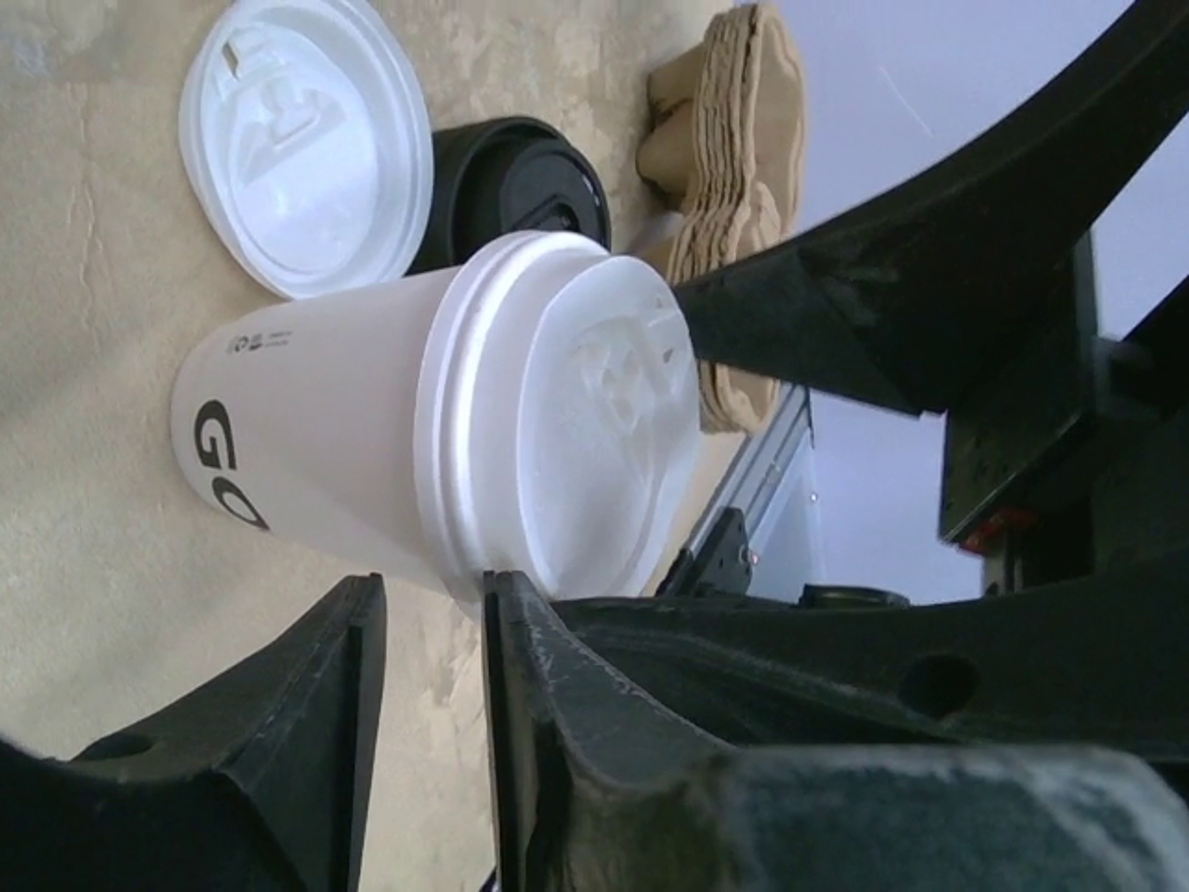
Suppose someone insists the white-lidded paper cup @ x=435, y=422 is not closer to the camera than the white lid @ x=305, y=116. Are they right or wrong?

Wrong.

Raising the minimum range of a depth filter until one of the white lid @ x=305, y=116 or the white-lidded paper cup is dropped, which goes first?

The white-lidded paper cup.

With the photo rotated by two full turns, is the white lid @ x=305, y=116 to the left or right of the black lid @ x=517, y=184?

Left.

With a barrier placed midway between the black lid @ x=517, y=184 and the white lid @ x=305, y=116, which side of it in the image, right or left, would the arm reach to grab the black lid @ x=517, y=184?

Right.

